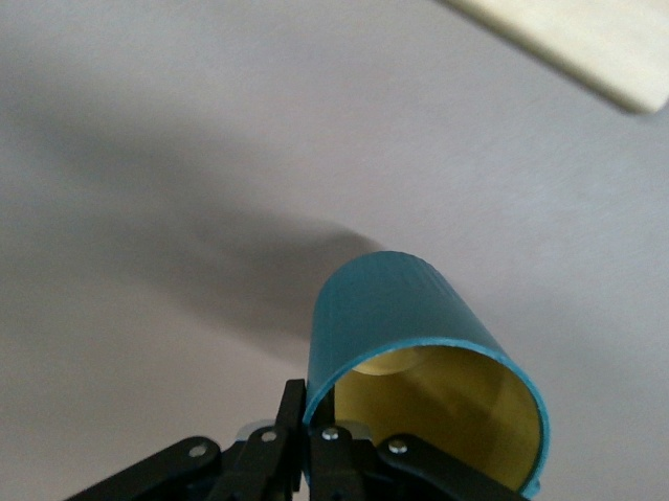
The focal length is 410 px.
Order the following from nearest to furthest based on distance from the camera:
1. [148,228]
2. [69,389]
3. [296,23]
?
[296,23], [148,228], [69,389]

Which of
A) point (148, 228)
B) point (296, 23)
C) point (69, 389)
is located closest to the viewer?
point (296, 23)

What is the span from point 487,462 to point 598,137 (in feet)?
0.659

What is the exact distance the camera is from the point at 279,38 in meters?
0.232

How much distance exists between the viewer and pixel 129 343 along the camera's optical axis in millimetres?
275

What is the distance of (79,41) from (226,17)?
0.289 ft

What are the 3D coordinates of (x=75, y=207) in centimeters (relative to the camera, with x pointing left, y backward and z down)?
(16.4, -25.6, -2.7)

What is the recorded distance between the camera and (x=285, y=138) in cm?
24.4

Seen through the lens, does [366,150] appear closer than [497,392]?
No

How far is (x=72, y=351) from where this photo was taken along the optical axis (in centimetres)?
27.7

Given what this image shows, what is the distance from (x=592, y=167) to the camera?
24.3cm

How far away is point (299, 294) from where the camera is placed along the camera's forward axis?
263 mm

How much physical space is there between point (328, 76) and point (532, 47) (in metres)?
0.116

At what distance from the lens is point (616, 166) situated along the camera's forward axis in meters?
0.243

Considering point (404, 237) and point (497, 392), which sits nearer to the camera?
point (497, 392)

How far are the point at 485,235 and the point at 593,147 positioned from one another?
0.267ft

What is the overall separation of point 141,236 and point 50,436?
16.9 cm

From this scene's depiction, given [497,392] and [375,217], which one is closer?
[497,392]

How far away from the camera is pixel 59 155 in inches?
9.81

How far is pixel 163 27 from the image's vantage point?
233 mm

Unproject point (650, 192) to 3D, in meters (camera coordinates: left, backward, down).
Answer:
(-0.195, -0.245, -0.035)

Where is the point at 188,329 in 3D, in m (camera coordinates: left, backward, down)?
(0.097, -0.271, 0.053)

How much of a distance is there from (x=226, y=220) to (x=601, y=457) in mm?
309
